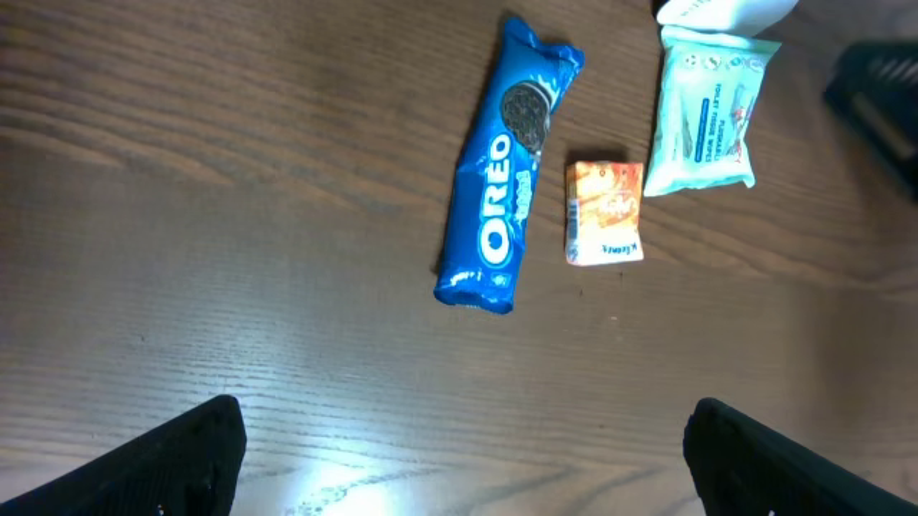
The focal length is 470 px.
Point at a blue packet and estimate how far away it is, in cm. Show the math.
Position in the image: (540, 66)
Edge pixels: (465, 304), (541, 43)
Size in the image = √((541 - 465)² + (304 - 43)²) = 272 px
Real size ≈ 18.7 cm
Depth = focal length · real size / size in the image = 470 · 18.7 / 272 = 32.3 cm
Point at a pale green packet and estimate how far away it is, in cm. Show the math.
Position in the image: (715, 63)
Edge pixels: (704, 187), (721, 35)
Size in the image = √((721 - 704)² + (187 - 35)²) = 153 px
Real size ≈ 12.2 cm
Depth = focal length · real size / size in the image = 470 · 12.2 / 153 = 37.5 cm
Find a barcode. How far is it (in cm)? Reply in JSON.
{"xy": [571, 202], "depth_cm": 33.8}
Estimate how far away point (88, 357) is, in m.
0.28
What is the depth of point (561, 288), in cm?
36.2
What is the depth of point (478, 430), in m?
0.35
